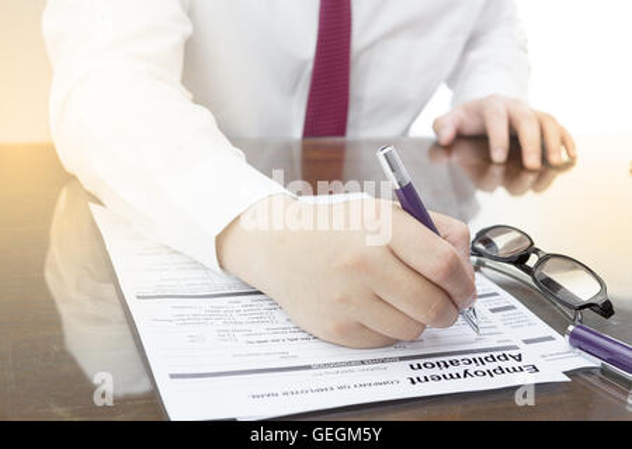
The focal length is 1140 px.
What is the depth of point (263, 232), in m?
0.613
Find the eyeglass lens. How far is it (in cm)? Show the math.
Pixel: (566, 278)
Opposite edges: (538, 267), (600, 291)
Apparent size = √((600 - 538)² + (291 - 267)²) = 66 px
Actual size ≈ 3.7 cm
Depth = focal length × actual size / apparent size = 1140 × 3.7 / 66 = 63.9 cm
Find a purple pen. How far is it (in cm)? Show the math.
Pixel: (415, 206)
Opposite edges: (384, 148), (479, 333)
Apparent size = √((479 - 384)² + (333 - 148)²) = 208 px
Actual size ≈ 10.1 cm
Depth = focal length × actual size / apparent size = 1140 × 10.1 / 208 = 55.4 cm
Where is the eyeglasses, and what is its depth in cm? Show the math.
Pixel: (545, 270)
Opposite edges: (479, 232), (613, 309)
Apparent size = √((613 - 479)² + (309 - 232)²) = 155 px
Actual size ≈ 8.6 cm
Depth = focal length × actual size / apparent size = 1140 × 8.6 / 155 = 63.3 cm
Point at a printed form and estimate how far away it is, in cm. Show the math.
Pixel: (294, 365)
Opposite edges: (134, 319), (593, 365)
Apparent size = √((593 - 134)² + (365 - 319)²) = 461 px
Actual size ≈ 22.4 cm
Depth = focal length × actual size / apparent size = 1140 × 22.4 / 461 = 55.4 cm
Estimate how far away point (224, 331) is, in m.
0.566
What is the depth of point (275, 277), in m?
0.591
